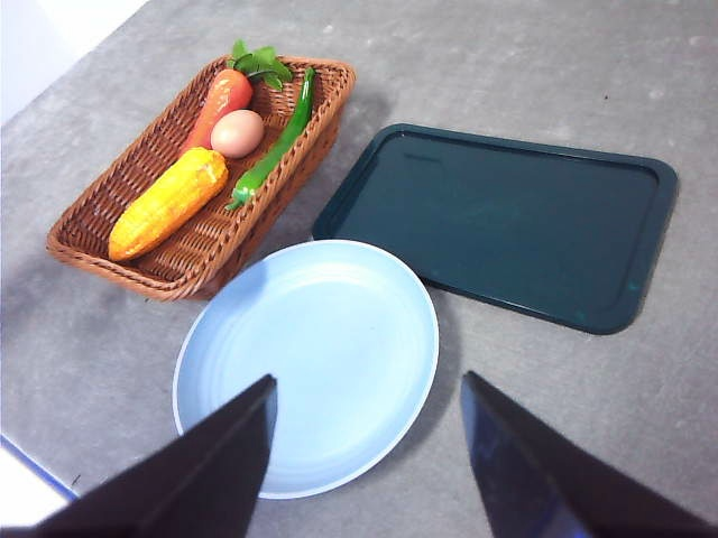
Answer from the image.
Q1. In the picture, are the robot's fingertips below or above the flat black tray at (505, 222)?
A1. below

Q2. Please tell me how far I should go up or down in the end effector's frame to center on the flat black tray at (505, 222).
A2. down 1.6 in

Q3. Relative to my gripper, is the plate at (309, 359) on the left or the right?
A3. left

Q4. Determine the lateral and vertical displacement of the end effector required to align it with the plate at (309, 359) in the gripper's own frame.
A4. left 1.8 in / down 5.2 in

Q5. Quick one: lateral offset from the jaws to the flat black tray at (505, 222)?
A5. right 4.3 in

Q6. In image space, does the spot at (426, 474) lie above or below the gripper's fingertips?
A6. below

